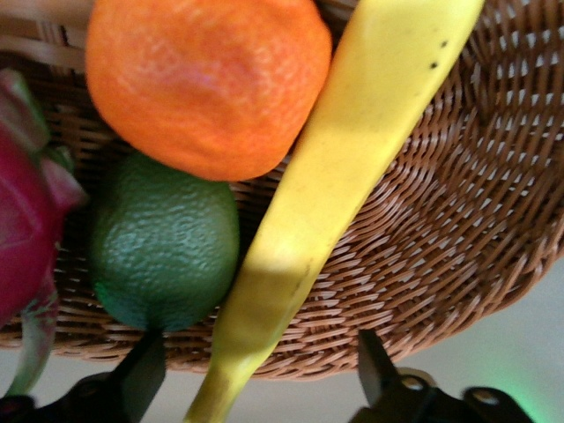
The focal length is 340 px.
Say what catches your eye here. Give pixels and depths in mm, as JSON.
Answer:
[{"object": "banana", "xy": [334, 195], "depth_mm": 133}]

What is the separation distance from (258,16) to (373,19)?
0.043 meters

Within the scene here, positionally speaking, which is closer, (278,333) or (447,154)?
(278,333)

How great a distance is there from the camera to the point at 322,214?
0.136 m

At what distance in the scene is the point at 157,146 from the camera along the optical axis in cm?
10.1

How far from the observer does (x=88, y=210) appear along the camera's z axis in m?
0.133

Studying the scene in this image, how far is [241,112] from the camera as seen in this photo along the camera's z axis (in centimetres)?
9.2

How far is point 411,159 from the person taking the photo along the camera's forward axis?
0.175 metres

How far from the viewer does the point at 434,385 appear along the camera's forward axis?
0.105 metres

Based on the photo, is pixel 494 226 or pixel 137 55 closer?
pixel 137 55

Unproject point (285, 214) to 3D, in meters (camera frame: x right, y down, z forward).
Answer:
(0.001, 0.001, 0.140)

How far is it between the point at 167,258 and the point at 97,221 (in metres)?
0.030

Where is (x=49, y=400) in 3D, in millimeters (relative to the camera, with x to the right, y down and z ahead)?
(-189, 151, 273)

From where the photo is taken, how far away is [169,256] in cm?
12.5

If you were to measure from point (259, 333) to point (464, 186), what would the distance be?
12.0 centimetres

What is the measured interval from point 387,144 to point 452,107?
64 mm

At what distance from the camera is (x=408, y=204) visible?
18.8 cm

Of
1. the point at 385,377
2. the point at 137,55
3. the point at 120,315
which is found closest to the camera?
the point at 137,55
